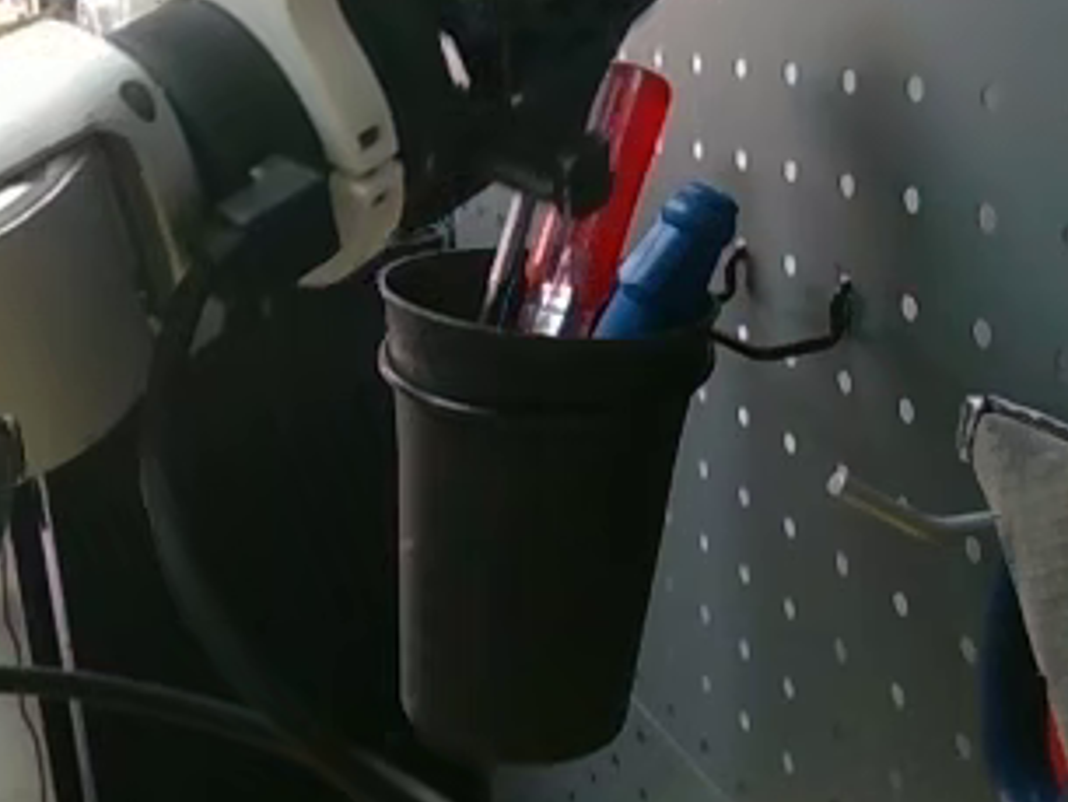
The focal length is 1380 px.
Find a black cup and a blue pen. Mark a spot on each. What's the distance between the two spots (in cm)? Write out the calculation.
Black cup: pixel (534, 516), depth ≈ 31.4 cm
Blue pen: pixel (667, 250), depth ≈ 31.5 cm
Gap in the image plane ≈ 6.8 cm
Depth gap = 31.5 − 31.4 = 0.1 cm
Total distance = √(gap in the image plane² + depth gap²) = √(6.8² + 0.1²) = 6.8 cm
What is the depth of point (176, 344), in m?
0.217
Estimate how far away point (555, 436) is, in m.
0.307
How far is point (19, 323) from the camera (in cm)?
19.2
